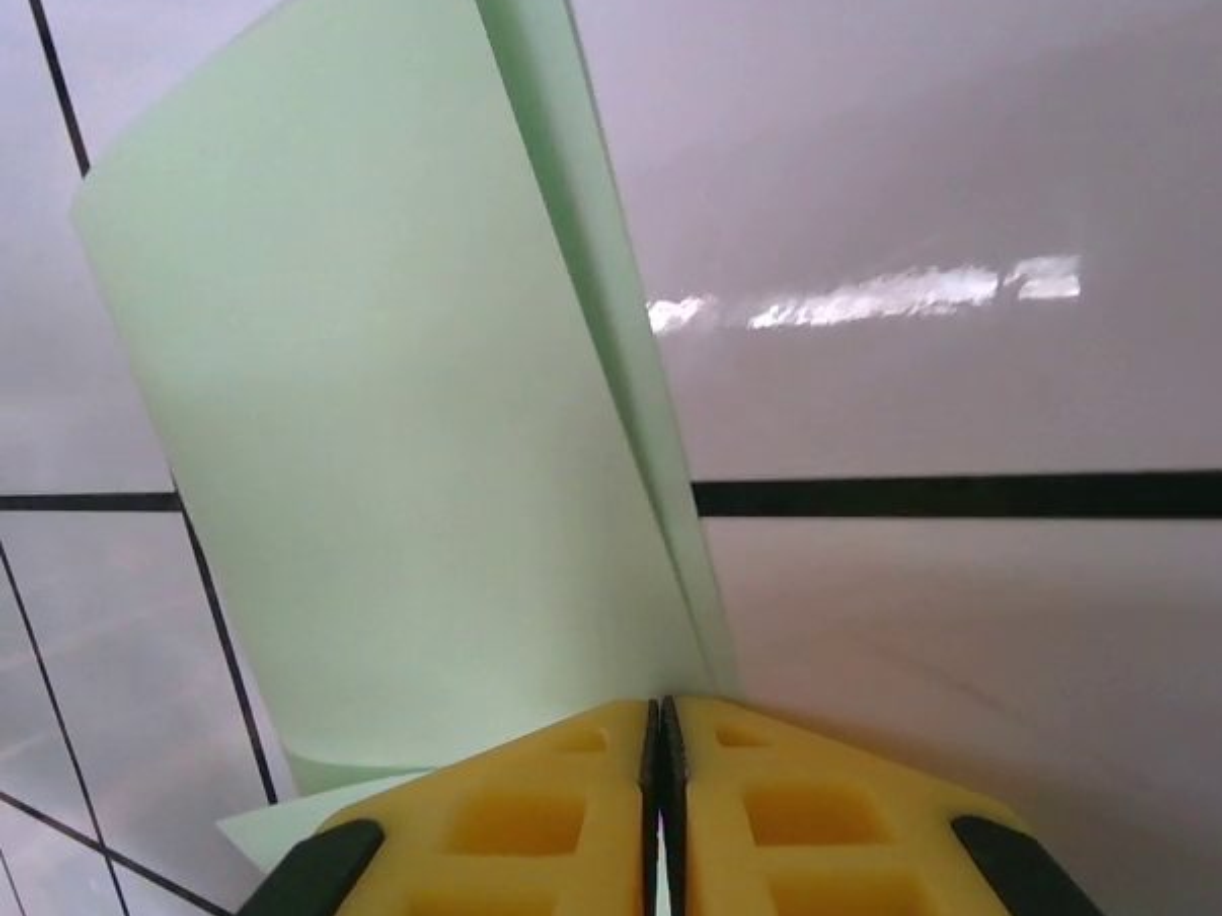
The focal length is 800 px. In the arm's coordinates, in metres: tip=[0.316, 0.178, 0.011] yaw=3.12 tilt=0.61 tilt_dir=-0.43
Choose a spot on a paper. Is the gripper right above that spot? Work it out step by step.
Paper: at (388, 416)
Spot straight below the gripper: (673, 732)
Error right in the picture ≈ -0.043 m
Error up in the picture ≈ 0.034 m
Picture right, in the arm's axes = (cos(yaw), sin(yaw)) = (cos(3.12), sin(3.12)) = (-1.000, 0.022)
Picture up, in the arm's axes = (-sin(yaw), cos(yaw)) = (-0.022, -1.000)
Move = error right · picture right + error up · picture up = -0.043 · (-1.000, 0.022) + 0.034 · (-0.022, -1.000) = (0.042, -0.035) m
Target = tip + move = (0.316, 0.178) + (0.042, -0.035) = (0.358, 0.143) m
Distance to move = √(0.042² + (-0.035)²) = 0.055 m
Lined up (within 0.02 m)? 0.055 ≥ 0.02, so no
